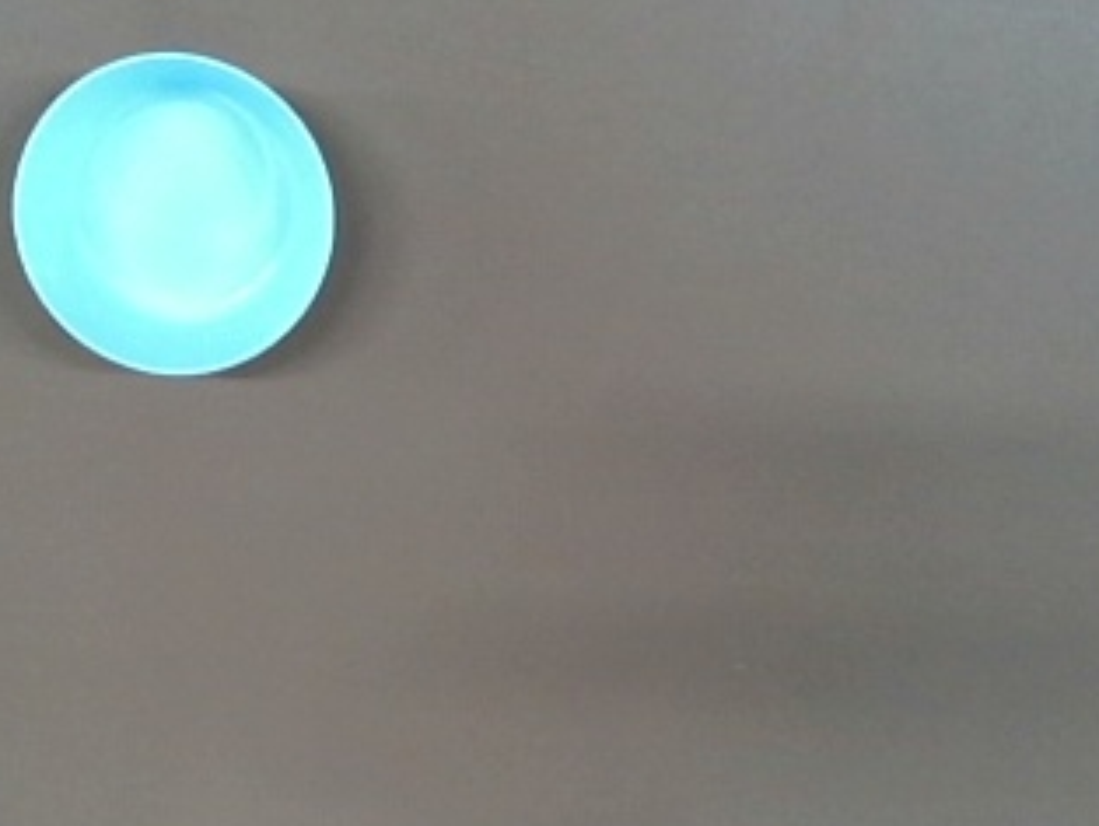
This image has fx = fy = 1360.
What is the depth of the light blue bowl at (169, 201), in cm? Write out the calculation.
Actual span: about 12.2 cm
Edges: (173, 54), (173, 372)
Apparent span = 372 - 54 = 318 px
Depth = focal length * actual span / apparent span = 1360 * 12.2 / 318 = 52.2 cm
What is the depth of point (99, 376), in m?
0.57
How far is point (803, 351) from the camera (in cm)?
57.6
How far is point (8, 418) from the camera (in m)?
0.58
